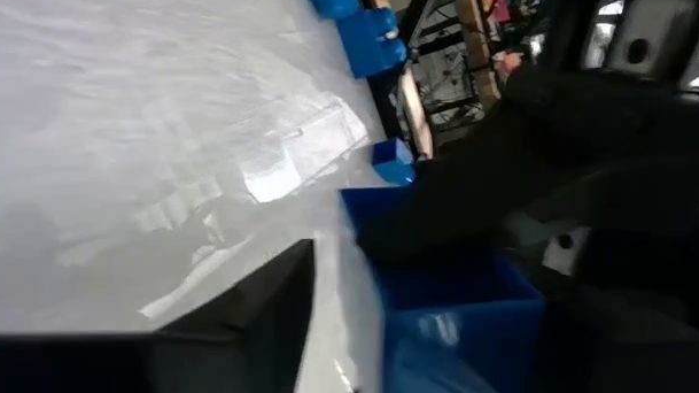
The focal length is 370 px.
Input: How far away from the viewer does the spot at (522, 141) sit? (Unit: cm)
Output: 11.0
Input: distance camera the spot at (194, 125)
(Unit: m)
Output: 0.224
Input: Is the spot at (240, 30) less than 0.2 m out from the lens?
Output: No.
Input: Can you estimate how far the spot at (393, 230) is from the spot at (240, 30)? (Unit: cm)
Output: 24.6
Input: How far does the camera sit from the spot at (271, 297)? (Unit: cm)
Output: 6.9
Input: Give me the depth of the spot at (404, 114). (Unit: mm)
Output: 474
